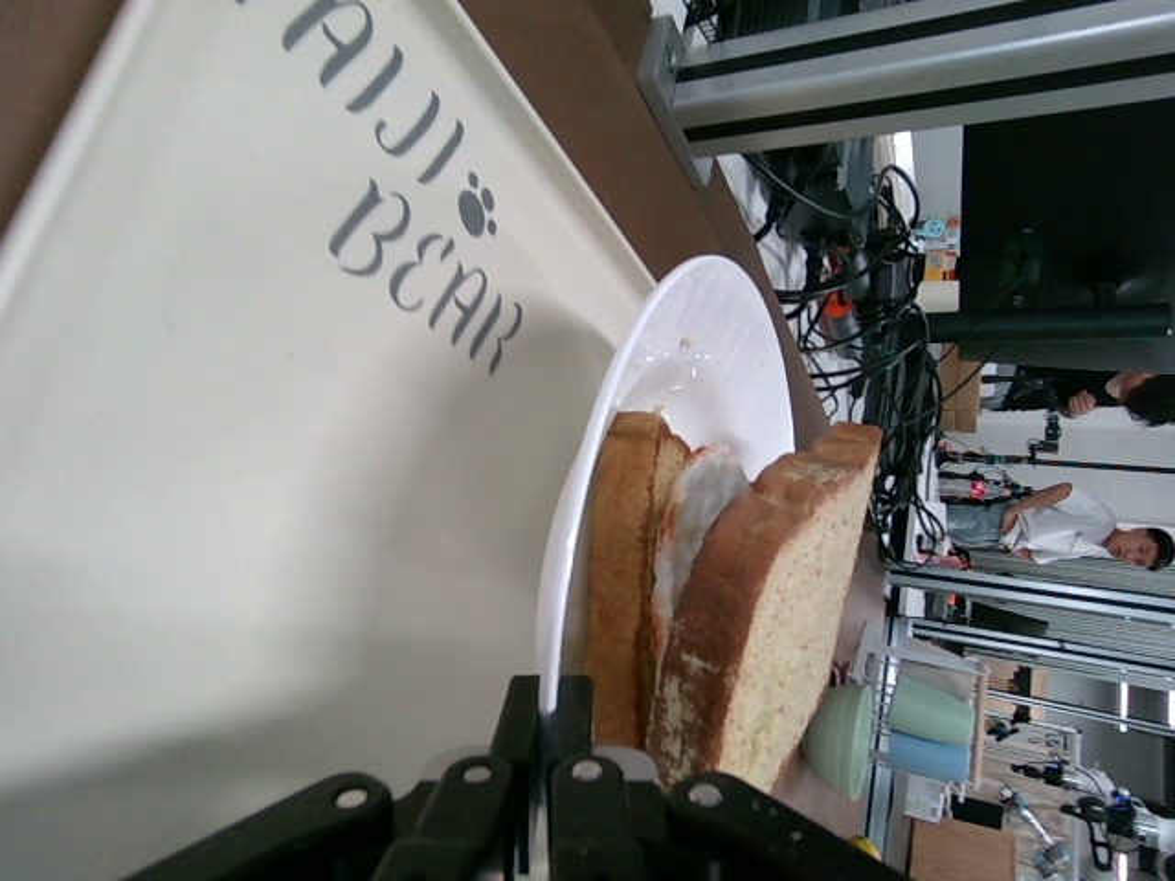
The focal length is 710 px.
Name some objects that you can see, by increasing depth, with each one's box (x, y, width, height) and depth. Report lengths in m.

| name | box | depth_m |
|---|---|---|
| bread slice | [646, 424, 233, 367] | 0.162 |
| white tray | [0, 0, 652, 877] | 0.174 |
| bread slice | [584, 413, 106, 336] | 0.184 |
| green bowl | [802, 683, 72, 117] | 0.738 |
| black monitor | [958, 99, 217, 274] | 0.760 |
| blue cup | [887, 730, 84, 52] | 1.020 |

